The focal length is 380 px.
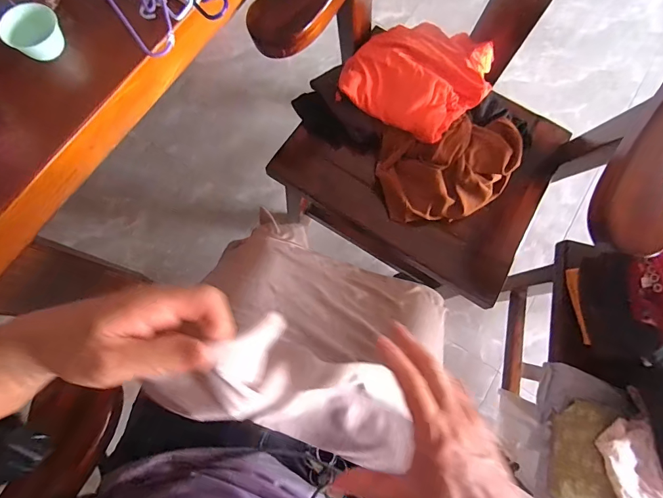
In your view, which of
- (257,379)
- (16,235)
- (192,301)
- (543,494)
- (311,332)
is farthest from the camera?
(543,494)

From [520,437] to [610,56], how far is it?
4.555 ft

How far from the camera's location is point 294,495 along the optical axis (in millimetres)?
430

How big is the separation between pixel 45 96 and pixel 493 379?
1113 millimetres

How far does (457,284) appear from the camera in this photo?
73.2 cm

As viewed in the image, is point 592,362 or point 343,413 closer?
point 343,413

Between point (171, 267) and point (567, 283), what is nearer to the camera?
point (567, 283)

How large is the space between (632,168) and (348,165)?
44.2 cm

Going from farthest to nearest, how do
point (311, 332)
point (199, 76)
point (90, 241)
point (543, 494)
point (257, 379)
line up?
point (199, 76), point (90, 241), point (543, 494), point (311, 332), point (257, 379)

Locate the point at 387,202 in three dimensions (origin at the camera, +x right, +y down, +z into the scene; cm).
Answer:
(10.3, -8.8, 70.8)

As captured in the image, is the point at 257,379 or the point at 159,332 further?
the point at 257,379

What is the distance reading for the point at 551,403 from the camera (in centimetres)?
63.9

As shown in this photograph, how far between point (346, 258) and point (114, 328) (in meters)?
0.876

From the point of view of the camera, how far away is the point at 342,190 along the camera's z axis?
754mm

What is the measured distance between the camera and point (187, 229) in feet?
3.479

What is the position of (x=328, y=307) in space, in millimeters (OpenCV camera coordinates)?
(-5, 87, 570)

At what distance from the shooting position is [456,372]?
1.071 meters

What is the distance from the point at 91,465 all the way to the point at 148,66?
45.1 centimetres

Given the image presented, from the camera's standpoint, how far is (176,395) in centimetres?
28.7

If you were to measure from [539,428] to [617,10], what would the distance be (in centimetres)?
166.9

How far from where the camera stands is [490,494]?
29.5 cm

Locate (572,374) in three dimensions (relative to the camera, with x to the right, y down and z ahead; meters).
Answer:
(0.395, 0.205, 0.645)

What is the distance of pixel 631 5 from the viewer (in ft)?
4.824
